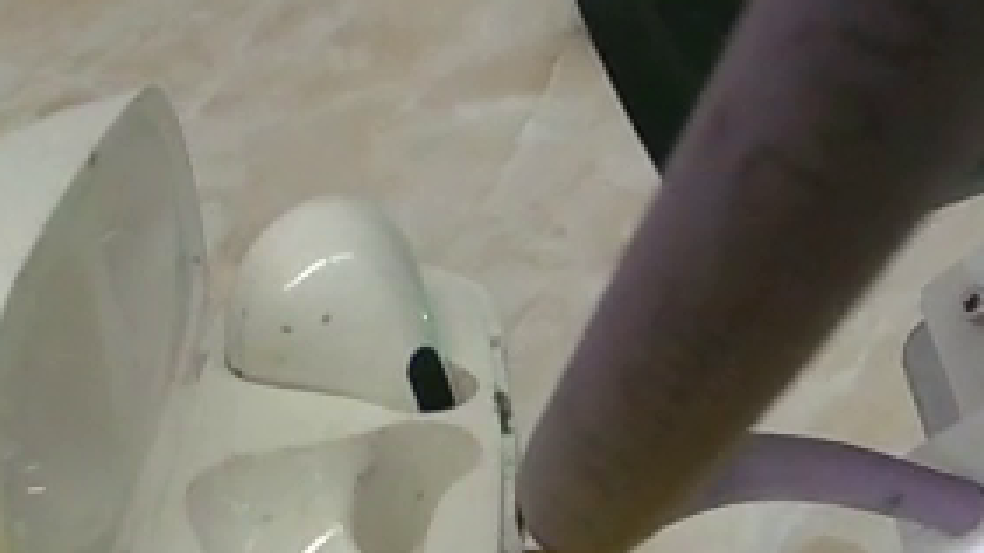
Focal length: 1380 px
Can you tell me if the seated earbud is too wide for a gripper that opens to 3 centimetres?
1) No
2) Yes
1
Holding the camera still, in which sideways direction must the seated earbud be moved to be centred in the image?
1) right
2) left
1
